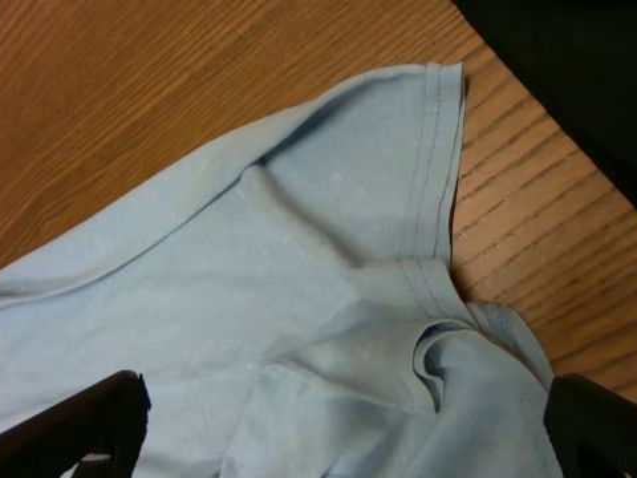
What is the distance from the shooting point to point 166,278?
0.245m

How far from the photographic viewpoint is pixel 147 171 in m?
0.256

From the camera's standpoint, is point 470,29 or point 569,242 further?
point 470,29

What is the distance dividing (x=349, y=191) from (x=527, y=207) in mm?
78

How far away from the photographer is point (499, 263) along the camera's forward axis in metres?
0.175

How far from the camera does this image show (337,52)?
8.30 inches

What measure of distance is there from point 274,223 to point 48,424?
0.154 metres

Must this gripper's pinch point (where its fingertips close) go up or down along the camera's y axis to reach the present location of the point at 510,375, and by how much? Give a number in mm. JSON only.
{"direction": "down", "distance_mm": 19}

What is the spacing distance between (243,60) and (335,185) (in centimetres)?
8.9

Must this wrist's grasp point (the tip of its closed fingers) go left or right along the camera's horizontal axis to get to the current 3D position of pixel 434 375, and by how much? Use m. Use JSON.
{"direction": "right", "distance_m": 0.043}

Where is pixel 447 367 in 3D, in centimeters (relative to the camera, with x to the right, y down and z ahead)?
(5.4, 5.3, 17.4)

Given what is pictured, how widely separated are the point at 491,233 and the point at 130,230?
0.640ft

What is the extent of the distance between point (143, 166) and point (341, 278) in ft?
0.457

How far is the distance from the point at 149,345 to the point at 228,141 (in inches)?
4.83

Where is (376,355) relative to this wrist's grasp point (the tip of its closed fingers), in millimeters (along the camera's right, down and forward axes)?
(20, 17, 96)

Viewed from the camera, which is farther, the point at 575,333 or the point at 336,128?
the point at 336,128

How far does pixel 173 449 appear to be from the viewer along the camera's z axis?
0.237m

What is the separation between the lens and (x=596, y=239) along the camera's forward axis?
161 mm

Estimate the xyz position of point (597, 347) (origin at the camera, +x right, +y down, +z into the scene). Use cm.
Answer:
(10.8, 4.2, 15.9)

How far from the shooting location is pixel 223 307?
229 mm

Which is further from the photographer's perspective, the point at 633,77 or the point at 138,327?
the point at 138,327

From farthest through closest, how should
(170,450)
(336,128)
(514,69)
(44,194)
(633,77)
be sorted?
(44,194)
(170,450)
(336,128)
(514,69)
(633,77)

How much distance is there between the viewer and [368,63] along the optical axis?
20.4cm

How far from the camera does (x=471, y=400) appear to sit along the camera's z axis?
174 mm

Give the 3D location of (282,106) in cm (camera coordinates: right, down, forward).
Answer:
(-1.8, -6.8, 22.2)

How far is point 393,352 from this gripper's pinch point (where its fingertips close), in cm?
9.4

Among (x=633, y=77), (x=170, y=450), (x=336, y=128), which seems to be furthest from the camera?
(x=170, y=450)
